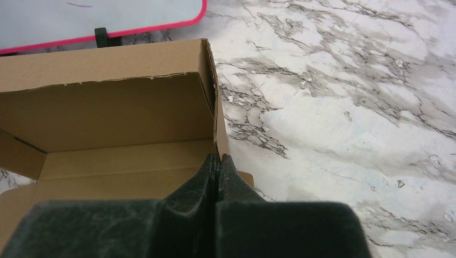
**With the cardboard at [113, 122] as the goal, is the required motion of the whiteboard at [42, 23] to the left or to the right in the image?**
right

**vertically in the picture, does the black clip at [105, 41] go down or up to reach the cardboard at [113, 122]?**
down

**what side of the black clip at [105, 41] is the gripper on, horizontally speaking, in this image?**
right

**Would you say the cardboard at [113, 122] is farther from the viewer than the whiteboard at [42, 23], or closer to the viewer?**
closer

